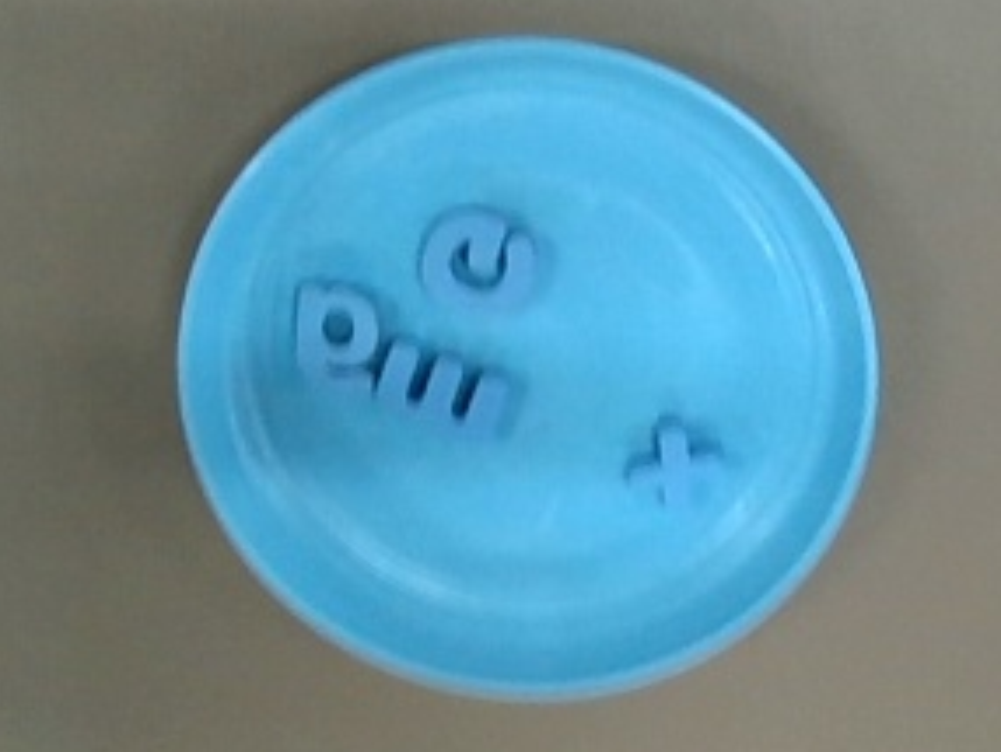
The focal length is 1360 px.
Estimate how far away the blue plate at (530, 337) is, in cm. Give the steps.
Real size: about 19.6 cm
Opposite edges: (180, 369), (876, 369)
Apparent size = 876 - 180 = 696 px
Depth = focal length * real size / apparent size = 1360 * 19.6 / 696 = 38.3 cm
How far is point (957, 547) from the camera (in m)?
0.435
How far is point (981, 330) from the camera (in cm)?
40.8
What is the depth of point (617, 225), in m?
0.385
